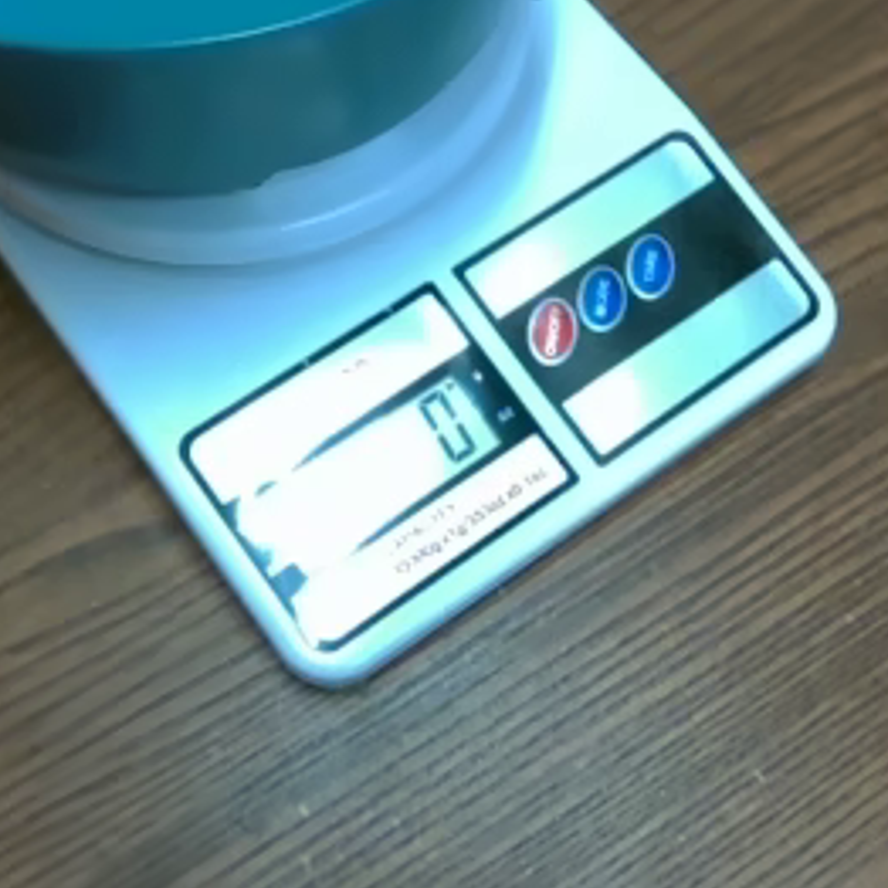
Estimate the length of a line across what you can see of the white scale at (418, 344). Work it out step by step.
Actual span ~ 15.1 cm
Edge pixels: (116, 416), (636, 53)
Apparent span = sqrt((636 - 116)**2 + (416 - 53)**2) = 634 px
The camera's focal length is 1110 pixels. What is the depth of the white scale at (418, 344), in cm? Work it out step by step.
Distance from the camera = focal length * actual span / apparent span = 1110 * 15.1 / 634 = 26.4 cm
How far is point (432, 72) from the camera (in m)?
0.209
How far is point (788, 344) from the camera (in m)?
0.252
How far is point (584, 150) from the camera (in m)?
0.256
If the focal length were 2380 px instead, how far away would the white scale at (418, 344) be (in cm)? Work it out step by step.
Distance from the camera = focal length * actual span / apparent span = 2380 * 15.1 / 634 = 56.7 cm
